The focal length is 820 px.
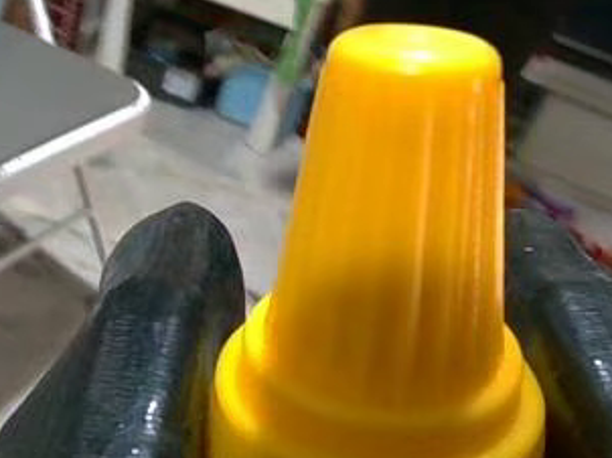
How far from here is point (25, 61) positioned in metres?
1.014

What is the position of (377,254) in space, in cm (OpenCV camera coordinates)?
(0.5, 0.2, 6.1)

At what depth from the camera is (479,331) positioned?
2.47 inches

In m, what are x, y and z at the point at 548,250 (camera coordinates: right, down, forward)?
(0.025, 0.002, 0.085)

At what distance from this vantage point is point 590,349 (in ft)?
0.236

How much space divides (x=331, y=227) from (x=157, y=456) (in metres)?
0.022

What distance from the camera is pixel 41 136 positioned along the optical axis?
88.5 cm

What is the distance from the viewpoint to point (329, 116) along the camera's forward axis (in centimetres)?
6.3

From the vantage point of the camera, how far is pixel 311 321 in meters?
0.063

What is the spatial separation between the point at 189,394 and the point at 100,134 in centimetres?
91.6

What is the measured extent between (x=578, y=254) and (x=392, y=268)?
4.5 centimetres

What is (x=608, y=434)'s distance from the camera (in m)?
0.066

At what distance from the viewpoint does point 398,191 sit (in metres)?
0.061

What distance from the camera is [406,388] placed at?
61 millimetres

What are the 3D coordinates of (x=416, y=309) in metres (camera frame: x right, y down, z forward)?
(0.008, 0.006, 0.061)
